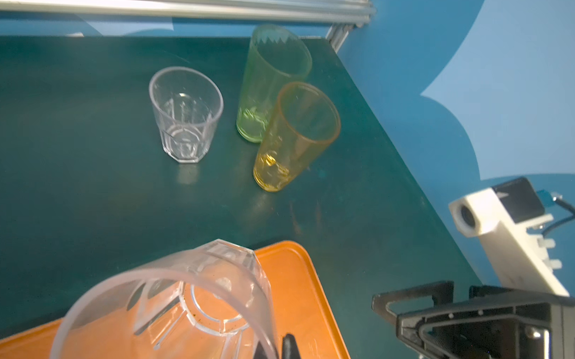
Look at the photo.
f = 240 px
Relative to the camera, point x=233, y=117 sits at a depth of 16.5 in.
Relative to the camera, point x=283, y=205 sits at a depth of 14.9 in.
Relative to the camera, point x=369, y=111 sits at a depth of 23.4 in.
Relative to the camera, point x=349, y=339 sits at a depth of 12.7 in.
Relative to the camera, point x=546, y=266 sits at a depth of 6.6 in.
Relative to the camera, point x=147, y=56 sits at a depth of 15.8 in.
